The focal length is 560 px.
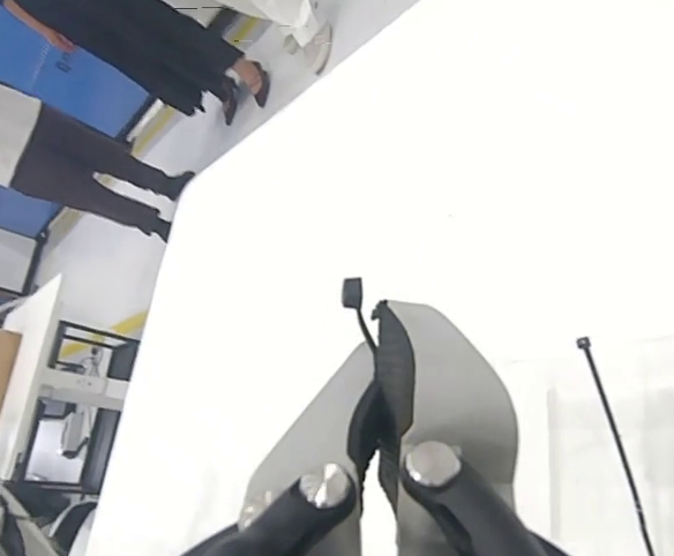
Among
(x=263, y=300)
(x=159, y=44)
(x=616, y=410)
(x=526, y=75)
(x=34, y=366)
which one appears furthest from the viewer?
(x=159, y=44)

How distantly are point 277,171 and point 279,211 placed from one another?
2.17 inches

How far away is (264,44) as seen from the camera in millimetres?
2638

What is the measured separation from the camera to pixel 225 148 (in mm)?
2582

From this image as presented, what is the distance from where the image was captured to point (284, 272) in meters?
0.498

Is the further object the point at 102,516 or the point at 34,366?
the point at 34,366

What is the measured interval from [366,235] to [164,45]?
7.509 ft

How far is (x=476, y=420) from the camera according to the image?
0.091 m

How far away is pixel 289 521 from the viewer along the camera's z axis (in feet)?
0.247

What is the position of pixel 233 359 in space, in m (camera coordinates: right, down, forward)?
(-0.093, 0.083, 0.523)

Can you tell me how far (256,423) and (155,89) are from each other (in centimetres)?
239.0

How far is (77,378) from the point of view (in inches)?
69.15

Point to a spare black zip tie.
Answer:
(622, 458)

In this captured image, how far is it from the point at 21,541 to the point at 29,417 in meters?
1.394

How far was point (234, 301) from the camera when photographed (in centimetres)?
56.0

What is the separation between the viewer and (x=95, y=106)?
11.652ft

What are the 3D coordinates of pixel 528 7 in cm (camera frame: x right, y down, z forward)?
(12.9, -17.2, 35.4)

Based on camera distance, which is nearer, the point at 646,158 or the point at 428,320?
the point at 428,320
